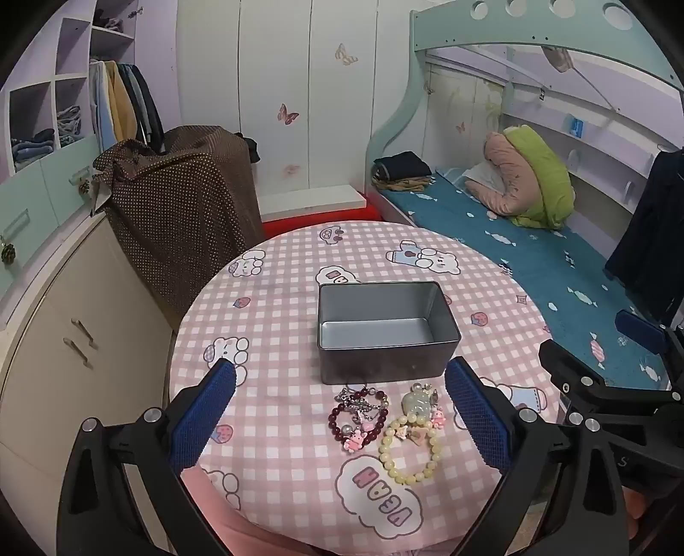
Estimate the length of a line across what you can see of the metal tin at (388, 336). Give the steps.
True span ~ 11.6 cm
Edge pixels: (387, 282), (390, 381)
Span in pixels = sqrt((390 - 387)**2 + (381 - 282)**2) = 99 px
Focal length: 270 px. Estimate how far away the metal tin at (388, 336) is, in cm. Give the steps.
Depth = focal length * true span / span in pixels = 270 * 11.6 / 99 = 31.6 cm
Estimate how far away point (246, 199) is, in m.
1.04
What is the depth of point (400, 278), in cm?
42.5
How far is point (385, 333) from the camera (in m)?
0.34
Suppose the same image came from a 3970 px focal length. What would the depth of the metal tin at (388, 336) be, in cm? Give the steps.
Depth = focal length * true span / span in pixels = 3970 * 11.6 / 99 = 465.2 cm
